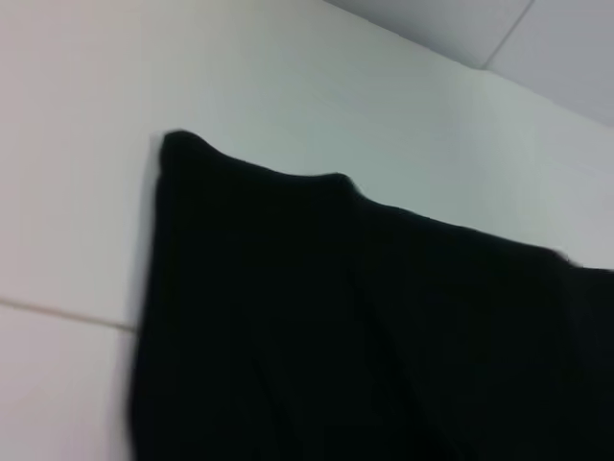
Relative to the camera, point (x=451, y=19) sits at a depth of 77 cm.
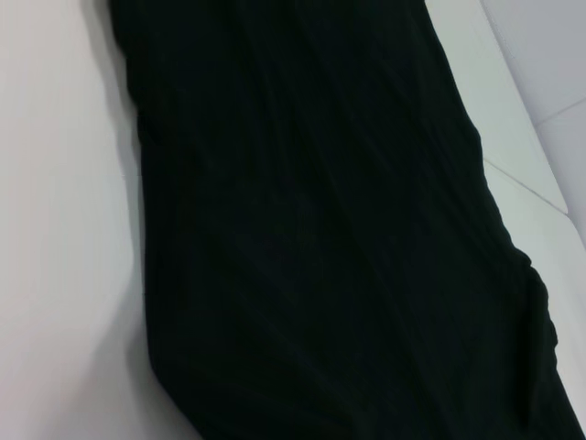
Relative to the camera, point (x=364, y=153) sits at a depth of 42 cm.
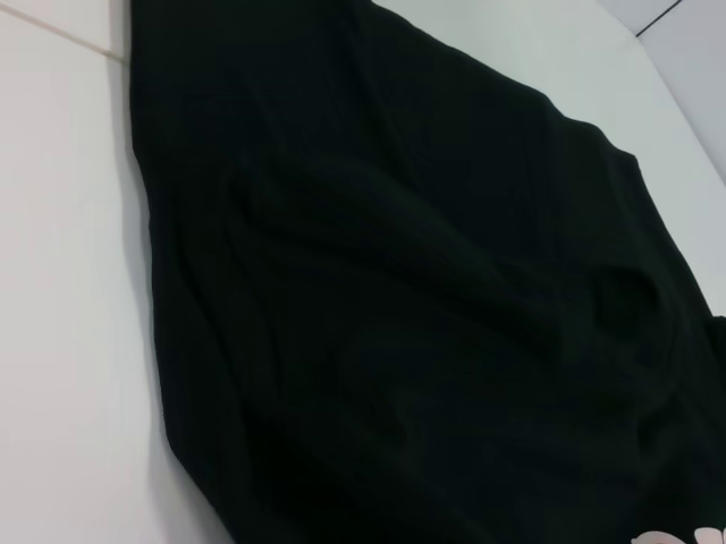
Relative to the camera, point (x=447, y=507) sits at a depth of 25 cm.
